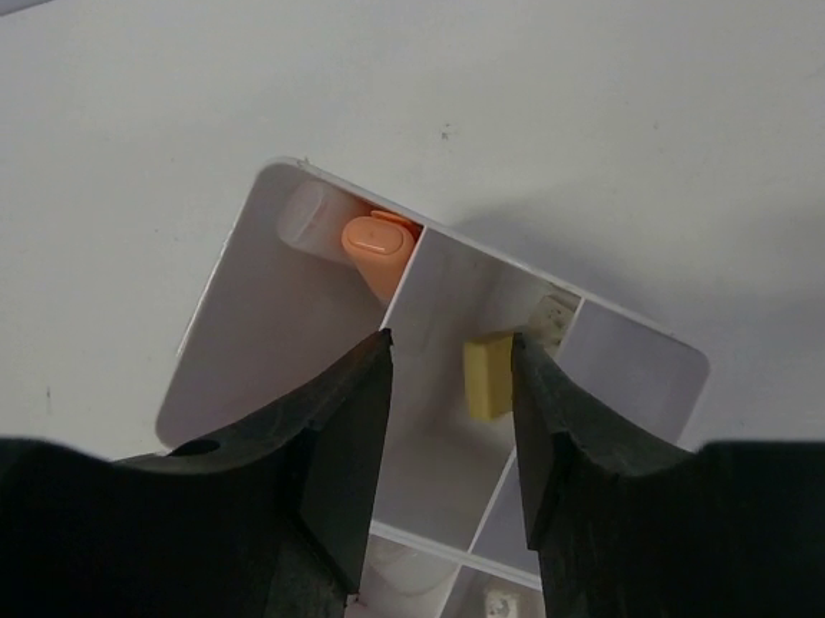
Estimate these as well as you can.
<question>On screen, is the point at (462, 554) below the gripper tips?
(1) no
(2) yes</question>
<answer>2</answer>
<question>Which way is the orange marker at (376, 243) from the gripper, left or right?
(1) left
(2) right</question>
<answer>1</answer>
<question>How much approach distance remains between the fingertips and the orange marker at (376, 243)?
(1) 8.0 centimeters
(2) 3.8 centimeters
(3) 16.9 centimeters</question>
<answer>2</answer>
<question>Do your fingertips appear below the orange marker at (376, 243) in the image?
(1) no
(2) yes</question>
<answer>2</answer>
